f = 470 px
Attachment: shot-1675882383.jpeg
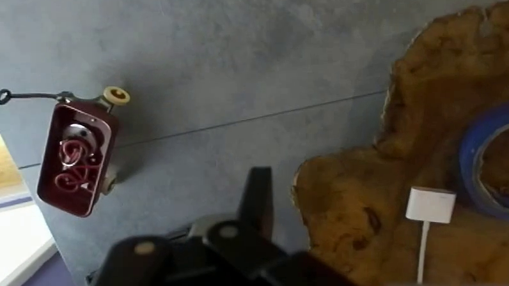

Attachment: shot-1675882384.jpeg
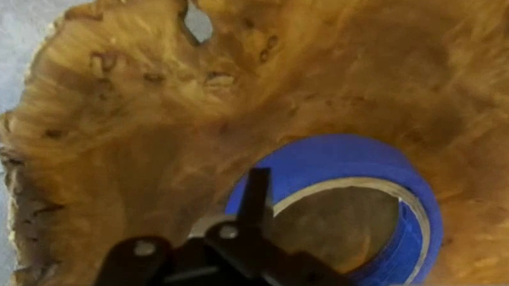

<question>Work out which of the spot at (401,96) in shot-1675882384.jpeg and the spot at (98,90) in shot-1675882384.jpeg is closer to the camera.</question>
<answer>The spot at (98,90) in shot-1675882384.jpeg</answer>
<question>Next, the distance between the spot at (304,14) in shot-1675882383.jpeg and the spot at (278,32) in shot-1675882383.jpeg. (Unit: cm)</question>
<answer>2.8 cm</answer>
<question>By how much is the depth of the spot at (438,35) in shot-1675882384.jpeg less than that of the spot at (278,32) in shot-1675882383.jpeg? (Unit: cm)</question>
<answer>22.3 cm</answer>
